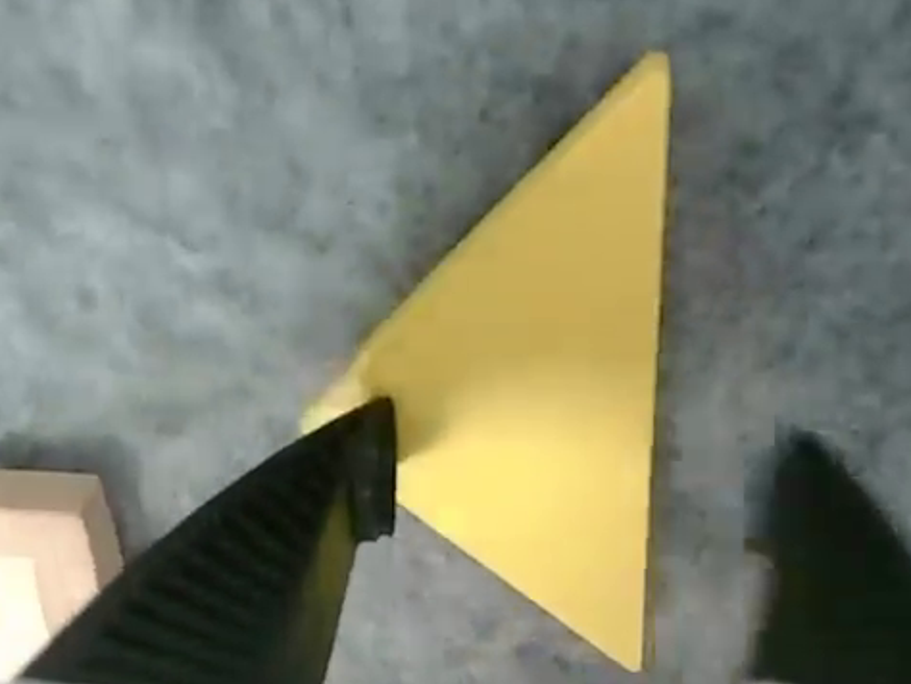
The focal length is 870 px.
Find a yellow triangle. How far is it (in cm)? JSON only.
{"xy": [516, 364], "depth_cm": 10.9}
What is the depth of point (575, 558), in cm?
12.2
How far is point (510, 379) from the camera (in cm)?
11.0
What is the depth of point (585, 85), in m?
0.102
